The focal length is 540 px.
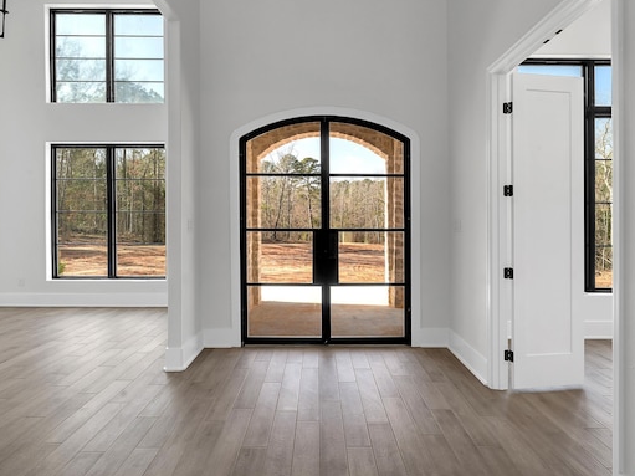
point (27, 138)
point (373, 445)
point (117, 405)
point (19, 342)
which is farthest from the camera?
point (27, 138)

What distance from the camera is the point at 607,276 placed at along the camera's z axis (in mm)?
6170

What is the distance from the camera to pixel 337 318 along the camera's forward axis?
5599mm

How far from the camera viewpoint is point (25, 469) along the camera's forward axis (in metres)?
2.72

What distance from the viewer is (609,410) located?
3685 mm

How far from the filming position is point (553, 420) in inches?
138

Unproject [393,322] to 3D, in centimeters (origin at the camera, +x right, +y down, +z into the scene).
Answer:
(78, 87, 562)

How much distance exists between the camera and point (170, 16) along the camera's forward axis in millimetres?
4518

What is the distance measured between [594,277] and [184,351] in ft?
14.8

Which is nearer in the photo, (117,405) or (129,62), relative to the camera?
(117,405)

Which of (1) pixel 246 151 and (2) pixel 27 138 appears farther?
(2) pixel 27 138

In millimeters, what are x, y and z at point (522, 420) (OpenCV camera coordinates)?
(1289, 1149, 3490)

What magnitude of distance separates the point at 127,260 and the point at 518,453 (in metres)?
6.19

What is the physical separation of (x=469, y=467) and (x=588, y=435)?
0.93 metres

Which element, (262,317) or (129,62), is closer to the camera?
(262,317)

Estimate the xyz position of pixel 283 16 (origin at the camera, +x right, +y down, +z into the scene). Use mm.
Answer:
(-343, -2253, 5448)

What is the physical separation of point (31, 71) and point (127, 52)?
134 centimetres

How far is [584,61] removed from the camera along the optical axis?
6.04 meters

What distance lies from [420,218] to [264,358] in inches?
82.5

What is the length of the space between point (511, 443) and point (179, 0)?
4233mm

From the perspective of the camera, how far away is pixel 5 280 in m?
7.52

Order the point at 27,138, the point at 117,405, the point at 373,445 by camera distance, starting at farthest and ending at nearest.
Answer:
the point at 27,138, the point at 117,405, the point at 373,445

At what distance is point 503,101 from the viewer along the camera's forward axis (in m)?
4.11
